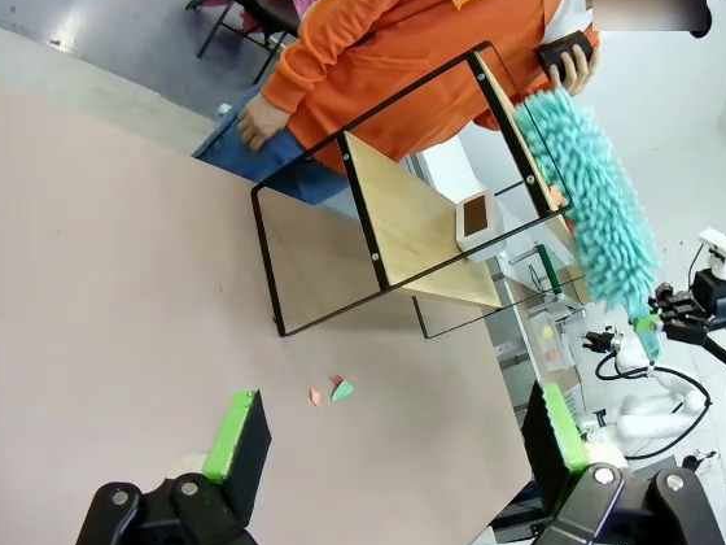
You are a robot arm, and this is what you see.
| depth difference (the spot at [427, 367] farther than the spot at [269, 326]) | 293mm. |
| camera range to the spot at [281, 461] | 470mm. |
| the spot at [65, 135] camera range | 407mm. |
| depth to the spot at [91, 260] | 387mm. |
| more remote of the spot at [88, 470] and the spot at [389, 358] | The spot at [389, 358]. |
